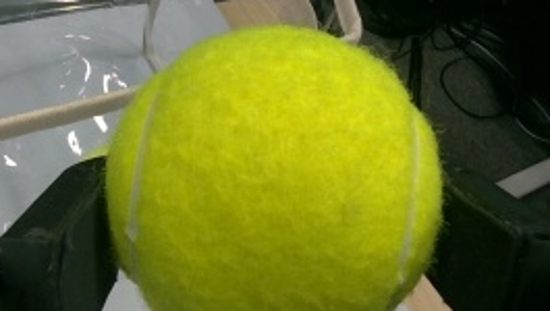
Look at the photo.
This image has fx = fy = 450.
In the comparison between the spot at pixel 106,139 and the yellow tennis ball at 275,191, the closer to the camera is the yellow tennis ball at 275,191.
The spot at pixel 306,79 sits 7.2 centimeters from the camera.
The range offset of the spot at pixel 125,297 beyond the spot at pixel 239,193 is 25.0 centimeters.
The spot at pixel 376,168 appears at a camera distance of 7.0 centimeters.
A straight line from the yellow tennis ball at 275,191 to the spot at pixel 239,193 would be 0.5 centimeters long.
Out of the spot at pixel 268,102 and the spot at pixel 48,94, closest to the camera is the spot at pixel 268,102.
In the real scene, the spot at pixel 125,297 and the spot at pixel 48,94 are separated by 19.0 centimeters, point to point.
